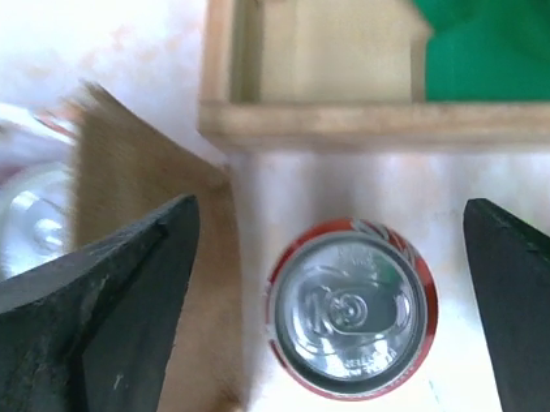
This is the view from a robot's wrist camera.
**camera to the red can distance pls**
174 mm

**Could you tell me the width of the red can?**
58 mm

